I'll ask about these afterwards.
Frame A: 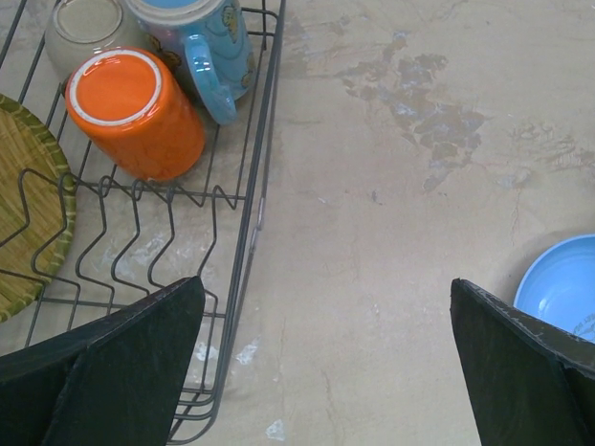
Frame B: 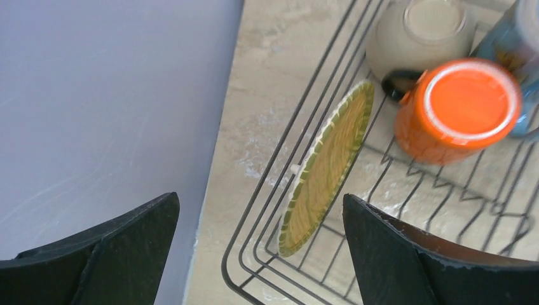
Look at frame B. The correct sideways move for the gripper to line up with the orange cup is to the right.
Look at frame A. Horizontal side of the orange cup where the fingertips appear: right
